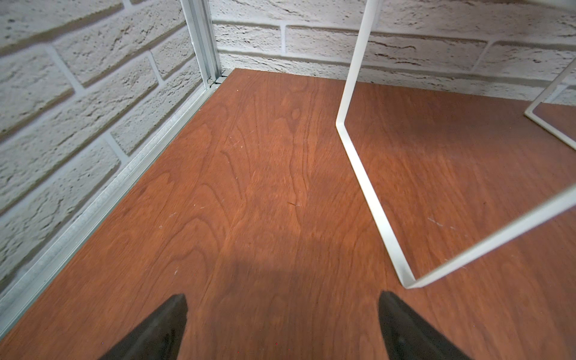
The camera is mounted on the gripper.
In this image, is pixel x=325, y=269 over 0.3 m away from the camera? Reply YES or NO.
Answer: NO
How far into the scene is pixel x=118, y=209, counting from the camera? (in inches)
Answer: roughly 8.1 in
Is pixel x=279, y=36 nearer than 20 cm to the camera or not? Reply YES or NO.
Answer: NO
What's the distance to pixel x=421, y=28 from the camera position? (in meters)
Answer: roughly 0.306 m
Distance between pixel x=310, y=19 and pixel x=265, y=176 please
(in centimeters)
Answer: roughly 27.3 cm
